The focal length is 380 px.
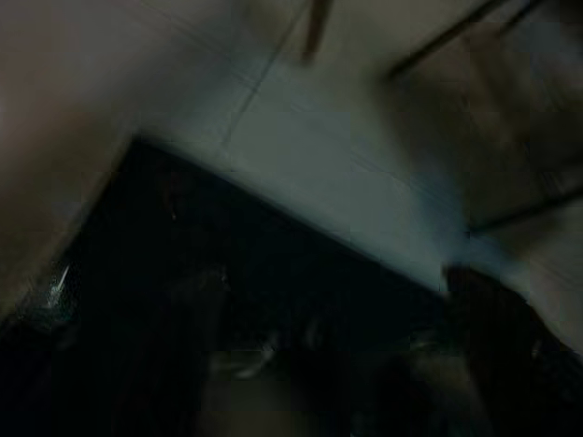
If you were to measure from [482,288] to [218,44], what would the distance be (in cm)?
82.3

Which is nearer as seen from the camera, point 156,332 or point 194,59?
point 156,332

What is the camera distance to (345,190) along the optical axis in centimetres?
81.6

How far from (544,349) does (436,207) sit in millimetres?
873

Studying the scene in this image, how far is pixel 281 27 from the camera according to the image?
0.834m

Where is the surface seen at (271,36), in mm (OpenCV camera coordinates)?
(-43, -395, 825)

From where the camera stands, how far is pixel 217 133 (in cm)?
76.0

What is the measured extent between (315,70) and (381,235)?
392mm

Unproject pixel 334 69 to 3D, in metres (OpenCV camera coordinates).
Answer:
(0.096, -0.337, 0.858)

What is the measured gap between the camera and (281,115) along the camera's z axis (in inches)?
31.59

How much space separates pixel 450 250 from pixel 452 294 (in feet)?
2.797

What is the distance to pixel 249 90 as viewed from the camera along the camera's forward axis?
0.793m

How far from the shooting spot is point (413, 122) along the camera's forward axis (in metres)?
0.914

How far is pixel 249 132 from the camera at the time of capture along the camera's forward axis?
0.777 metres

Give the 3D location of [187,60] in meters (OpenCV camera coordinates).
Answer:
(-0.212, -0.322, 0.774)

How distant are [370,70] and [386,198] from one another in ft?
1.007

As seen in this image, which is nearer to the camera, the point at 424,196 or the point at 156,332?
the point at 156,332

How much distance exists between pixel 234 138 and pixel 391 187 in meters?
0.362

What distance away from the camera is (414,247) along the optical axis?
2.787 feet

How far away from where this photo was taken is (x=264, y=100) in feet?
2.618
